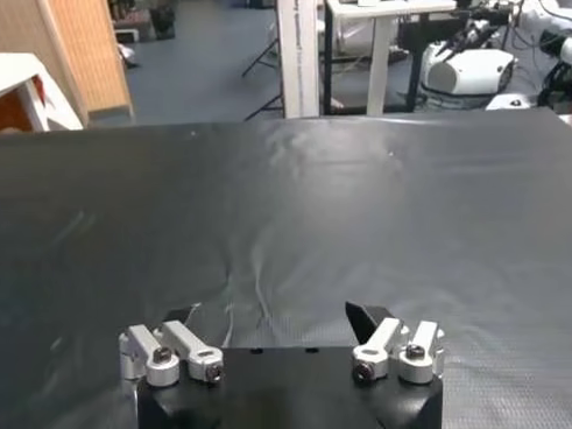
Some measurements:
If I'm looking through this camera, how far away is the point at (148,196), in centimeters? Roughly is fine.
45 centimeters.
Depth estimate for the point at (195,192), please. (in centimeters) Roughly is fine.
45 centimeters.
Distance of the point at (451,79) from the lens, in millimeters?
2523 millimeters.
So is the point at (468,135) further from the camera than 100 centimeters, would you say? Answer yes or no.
No.
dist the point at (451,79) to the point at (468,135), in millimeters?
2283 millimeters.
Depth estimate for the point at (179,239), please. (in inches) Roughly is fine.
15 inches.
